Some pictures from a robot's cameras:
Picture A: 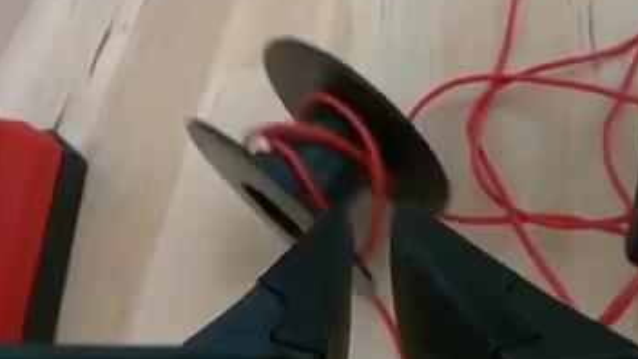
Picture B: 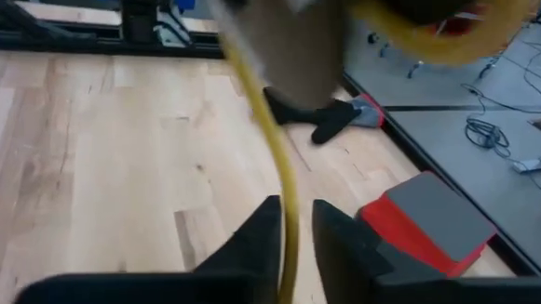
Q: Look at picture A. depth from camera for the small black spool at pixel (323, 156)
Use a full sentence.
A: The small black spool at pixel (323, 156) is at a depth of 148 millimeters.
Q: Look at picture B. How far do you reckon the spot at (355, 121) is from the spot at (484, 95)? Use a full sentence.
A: Taking depth into account, the spot at (355, 121) and the spot at (484, 95) are 3086 millimeters apart.
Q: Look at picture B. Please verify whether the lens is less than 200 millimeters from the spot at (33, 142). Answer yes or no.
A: No.
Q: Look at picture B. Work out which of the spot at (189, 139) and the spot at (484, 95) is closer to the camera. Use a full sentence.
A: Comparing the spot at (189, 139) and the spot at (484, 95), the smaller distance from the camera belongs to the spot at (189, 139).
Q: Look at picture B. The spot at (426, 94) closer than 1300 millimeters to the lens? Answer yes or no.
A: No.
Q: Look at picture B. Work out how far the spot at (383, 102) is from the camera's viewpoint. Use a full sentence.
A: From the lens, the spot at (383, 102) is about 2289 millimeters away.
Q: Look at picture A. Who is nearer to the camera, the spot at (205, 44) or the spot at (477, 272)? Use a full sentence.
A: Of the two, the spot at (205, 44) and the spot at (477, 272), the one nearest the camera is the spot at (477, 272).
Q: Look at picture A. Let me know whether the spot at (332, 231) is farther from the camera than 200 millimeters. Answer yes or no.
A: No.
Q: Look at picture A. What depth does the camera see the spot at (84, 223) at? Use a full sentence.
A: Looking through the camera, the spot at (84, 223) is about 210 millimeters away.
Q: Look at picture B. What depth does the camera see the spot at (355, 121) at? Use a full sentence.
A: The image puts the spot at (355, 121) at a depth of 501 millimeters.
